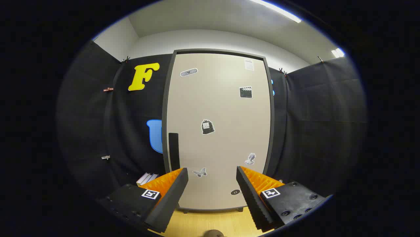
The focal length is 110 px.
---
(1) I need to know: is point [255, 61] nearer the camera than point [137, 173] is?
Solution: Yes.
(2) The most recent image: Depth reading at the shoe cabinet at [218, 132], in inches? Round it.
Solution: ~12 inches.
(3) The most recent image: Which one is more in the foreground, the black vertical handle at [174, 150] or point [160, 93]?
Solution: The black vertical handle at [174, 150].
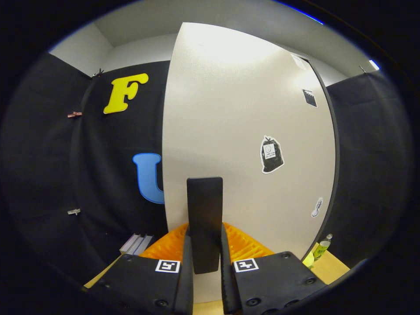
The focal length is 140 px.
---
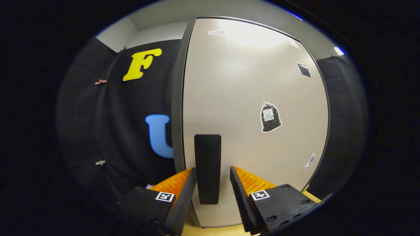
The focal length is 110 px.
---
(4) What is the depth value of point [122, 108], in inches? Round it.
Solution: ~20 inches.
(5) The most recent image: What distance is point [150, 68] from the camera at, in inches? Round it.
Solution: ~21 inches.
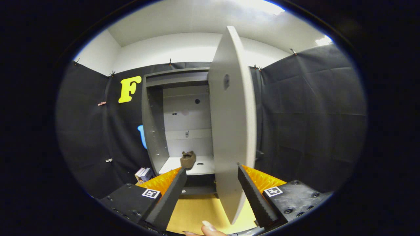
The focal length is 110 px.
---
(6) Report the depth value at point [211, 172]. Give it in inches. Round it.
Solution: ~20 inches.
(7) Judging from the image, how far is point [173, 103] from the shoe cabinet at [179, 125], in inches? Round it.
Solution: ~7 inches.
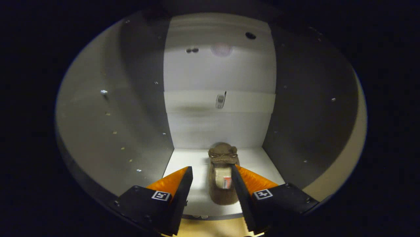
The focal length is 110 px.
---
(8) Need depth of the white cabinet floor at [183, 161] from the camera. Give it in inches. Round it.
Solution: ~12 inches.
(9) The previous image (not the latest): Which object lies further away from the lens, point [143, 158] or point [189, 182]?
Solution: Point [143, 158].
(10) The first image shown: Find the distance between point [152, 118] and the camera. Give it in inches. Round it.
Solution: ~29 inches.
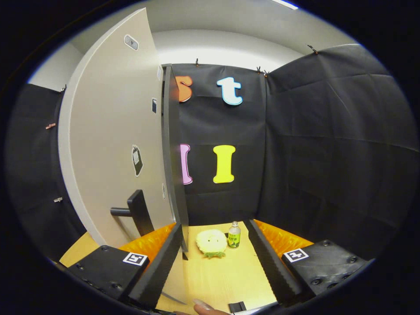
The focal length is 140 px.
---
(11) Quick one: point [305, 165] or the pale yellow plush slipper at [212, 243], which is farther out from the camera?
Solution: Point [305, 165].
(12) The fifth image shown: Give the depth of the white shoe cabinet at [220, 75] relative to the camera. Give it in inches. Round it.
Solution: ~10 inches.
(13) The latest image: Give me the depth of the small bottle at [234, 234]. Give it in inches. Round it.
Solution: ~22 inches.
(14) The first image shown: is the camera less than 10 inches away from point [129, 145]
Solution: No.
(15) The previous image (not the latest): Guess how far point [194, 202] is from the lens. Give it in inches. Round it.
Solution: ~7 inches.
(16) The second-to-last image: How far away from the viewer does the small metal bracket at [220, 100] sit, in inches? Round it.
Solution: ~12 inches.
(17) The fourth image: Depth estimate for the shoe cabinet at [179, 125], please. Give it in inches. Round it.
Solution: ~29 inches.
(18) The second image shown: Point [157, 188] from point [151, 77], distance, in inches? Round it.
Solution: ~29 inches.
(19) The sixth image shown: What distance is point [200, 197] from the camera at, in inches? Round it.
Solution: ~42 inches.
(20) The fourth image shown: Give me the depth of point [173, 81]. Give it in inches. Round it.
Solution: ~17 inches.
